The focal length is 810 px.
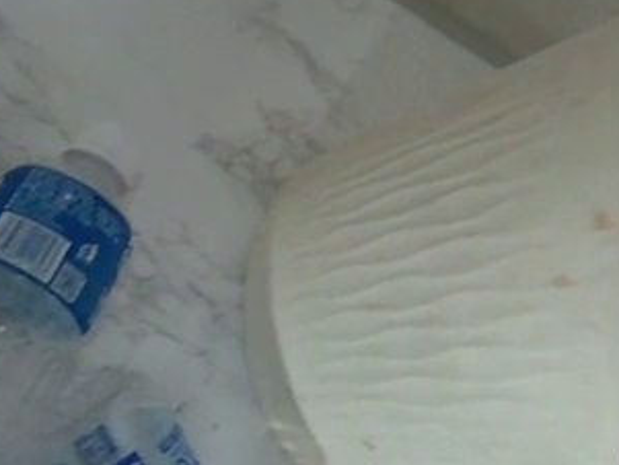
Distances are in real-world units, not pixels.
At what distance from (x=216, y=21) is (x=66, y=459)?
0.259 meters

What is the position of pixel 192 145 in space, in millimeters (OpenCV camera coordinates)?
(-64, -47, 432)

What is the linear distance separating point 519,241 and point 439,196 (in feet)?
0.163

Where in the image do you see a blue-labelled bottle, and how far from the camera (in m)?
[29,254], 0.296 m

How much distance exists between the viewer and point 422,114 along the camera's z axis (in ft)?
1.304

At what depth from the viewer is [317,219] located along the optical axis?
15.88 inches

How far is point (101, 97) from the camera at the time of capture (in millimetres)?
398

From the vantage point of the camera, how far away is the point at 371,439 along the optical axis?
0.377 m

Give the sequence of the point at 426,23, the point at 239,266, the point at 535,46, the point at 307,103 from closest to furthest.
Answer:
the point at 239,266
the point at 307,103
the point at 426,23
the point at 535,46

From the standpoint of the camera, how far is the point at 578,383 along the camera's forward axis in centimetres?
27.8

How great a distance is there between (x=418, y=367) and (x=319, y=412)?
79 millimetres

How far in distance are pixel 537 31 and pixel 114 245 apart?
0.473 m

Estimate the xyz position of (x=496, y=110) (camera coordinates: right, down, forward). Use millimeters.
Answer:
(77, -51, 335)

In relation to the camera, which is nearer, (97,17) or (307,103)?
(97,17)

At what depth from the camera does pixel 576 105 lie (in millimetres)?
297

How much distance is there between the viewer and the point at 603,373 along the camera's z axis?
27.0cm

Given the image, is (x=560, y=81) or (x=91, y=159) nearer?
(x=560, y=81)

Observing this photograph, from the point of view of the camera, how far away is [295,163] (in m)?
0.481
